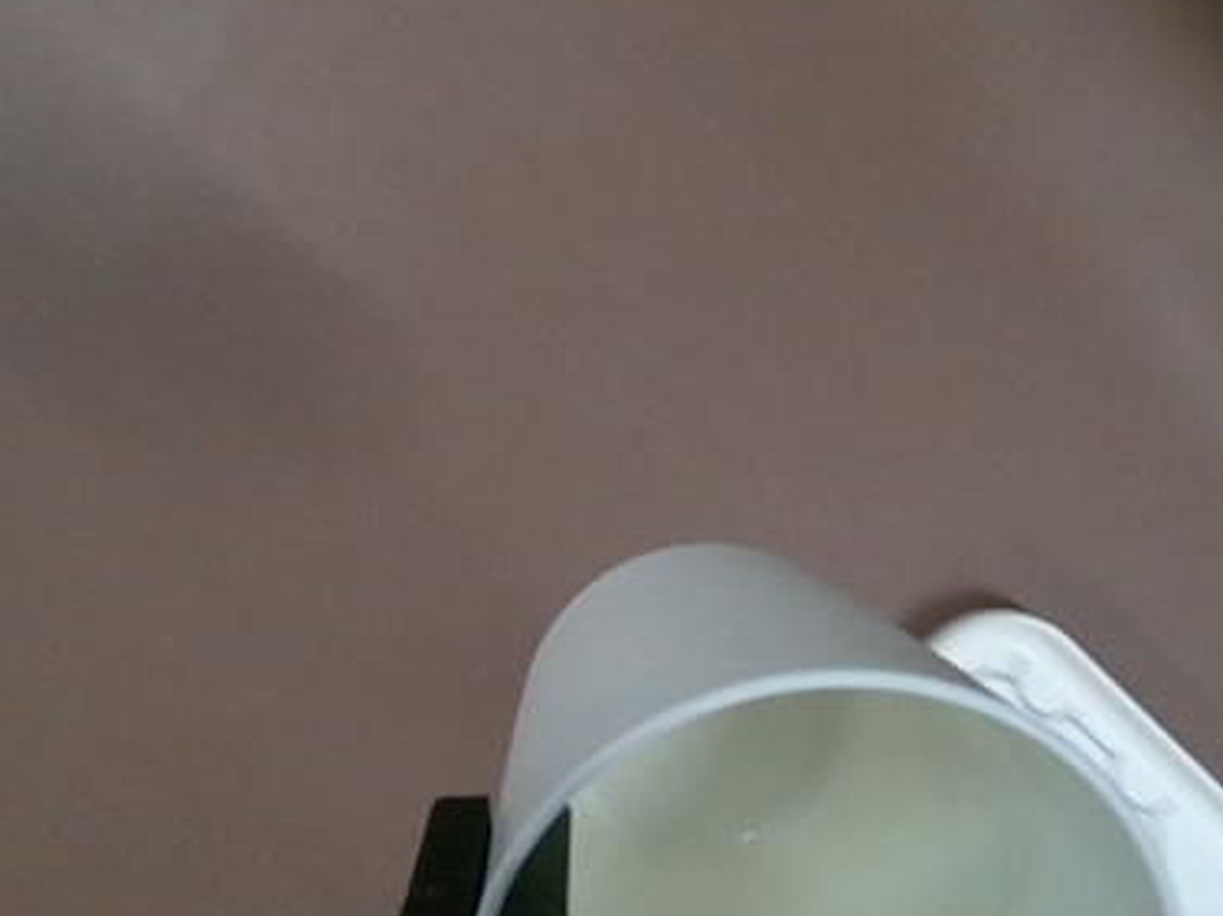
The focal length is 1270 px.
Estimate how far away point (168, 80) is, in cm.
39.6
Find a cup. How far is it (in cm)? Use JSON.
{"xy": [796, 793], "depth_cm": 20.8}
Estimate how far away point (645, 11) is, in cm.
41.0
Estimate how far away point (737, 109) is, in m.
0.415
